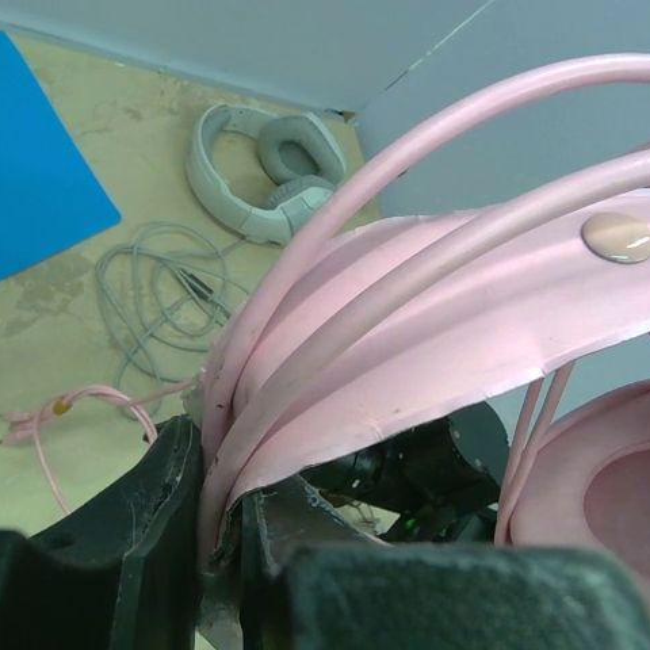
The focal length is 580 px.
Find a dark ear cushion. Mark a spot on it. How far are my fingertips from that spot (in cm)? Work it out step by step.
Where the fingertips would meet: at (224, 429), depth ≈ 14.8 cm
Dark ear cushion: at (295, 152), depth ≈ 74.3 cm
Ahead = object depth − fingertip depth = 74.3 − 14.8 = 59.5 cm
Right of the fingertips ≈ 6.0 cm
Down from the fingertips ≈ -25.3 cm
Straight-line distance = √(ahead² + right² + down²) = √(59.5² + 6.0² + (-25.3)²) = 64.9 cm
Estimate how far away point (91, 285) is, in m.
0.573
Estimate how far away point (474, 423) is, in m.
0.379
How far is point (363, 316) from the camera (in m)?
0.089
